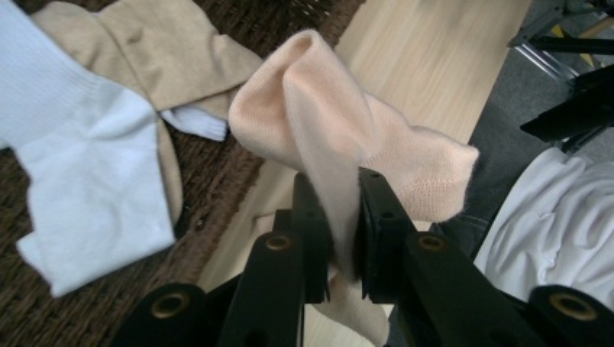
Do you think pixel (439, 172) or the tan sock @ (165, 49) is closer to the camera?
pixel (439, 172)
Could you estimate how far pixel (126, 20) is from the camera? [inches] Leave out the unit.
8.4
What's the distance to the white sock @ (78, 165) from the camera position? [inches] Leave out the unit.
8.1
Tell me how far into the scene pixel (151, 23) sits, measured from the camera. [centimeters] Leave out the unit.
21.7
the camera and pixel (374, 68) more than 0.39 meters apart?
No
